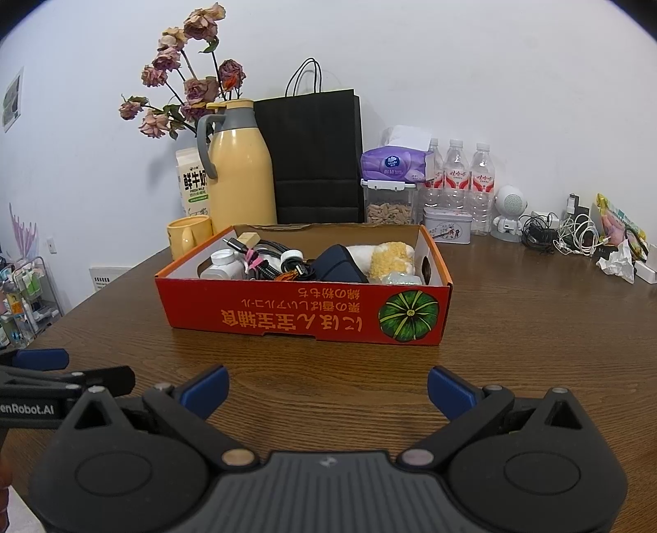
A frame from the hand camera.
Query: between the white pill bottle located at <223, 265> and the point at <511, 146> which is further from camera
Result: The point at <511, 146>.
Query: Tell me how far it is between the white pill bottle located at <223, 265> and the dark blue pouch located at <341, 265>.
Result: 14 centimetres.
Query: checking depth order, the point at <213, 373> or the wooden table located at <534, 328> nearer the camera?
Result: The point at <213, 373>.
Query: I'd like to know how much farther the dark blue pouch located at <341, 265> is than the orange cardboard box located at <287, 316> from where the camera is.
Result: 5 centimetres.
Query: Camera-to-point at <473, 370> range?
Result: 26 centimetres.
